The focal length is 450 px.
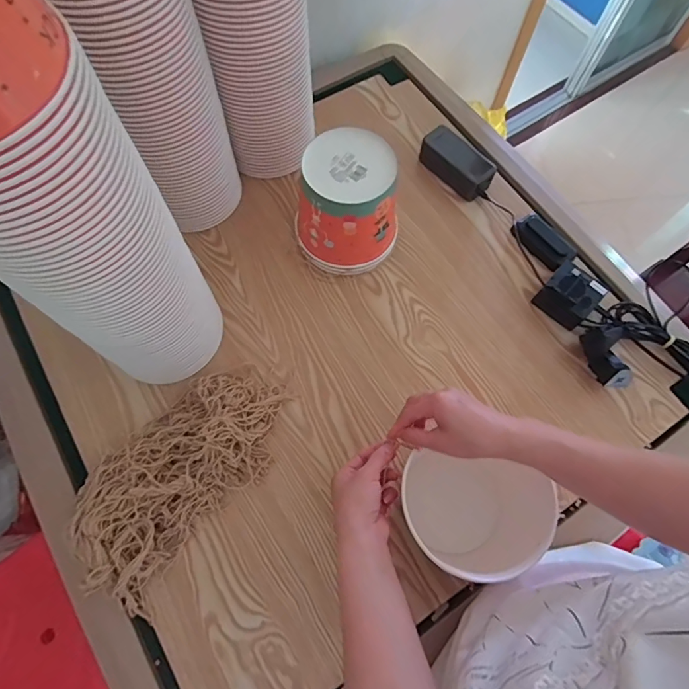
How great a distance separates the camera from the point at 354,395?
649 millimetres

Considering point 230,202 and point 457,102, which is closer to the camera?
point 230,202

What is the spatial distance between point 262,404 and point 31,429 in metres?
0.323

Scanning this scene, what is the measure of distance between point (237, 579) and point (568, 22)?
99.42 inches

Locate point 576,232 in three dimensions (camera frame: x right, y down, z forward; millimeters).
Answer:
(393, -190, 764)

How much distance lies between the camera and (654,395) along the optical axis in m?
0.665

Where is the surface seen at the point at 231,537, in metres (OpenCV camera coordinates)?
(-0.145, 0.248, 0.580)

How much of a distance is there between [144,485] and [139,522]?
0.044 m

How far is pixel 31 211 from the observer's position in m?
0.329

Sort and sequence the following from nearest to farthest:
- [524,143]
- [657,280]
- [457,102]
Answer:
[457,102] → [657,280] → [524,143]

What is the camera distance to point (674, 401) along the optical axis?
0.658m

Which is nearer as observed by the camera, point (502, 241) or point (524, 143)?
point (502, 241)

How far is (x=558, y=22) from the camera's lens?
2004 mm

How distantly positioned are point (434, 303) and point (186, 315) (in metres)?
0.370

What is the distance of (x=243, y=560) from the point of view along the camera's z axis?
1.874 ft

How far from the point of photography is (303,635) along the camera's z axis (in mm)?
540

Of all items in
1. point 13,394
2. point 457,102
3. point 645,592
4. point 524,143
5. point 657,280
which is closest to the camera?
point 645,592

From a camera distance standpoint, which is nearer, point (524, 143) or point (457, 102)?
point (457, 102)

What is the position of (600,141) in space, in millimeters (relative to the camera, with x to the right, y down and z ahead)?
(1099, -872, 1942)

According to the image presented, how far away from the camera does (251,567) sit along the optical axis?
568mm

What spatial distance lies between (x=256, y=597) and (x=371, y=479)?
0.781ft

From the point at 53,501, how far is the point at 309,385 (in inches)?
14.42

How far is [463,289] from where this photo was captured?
2.362ft
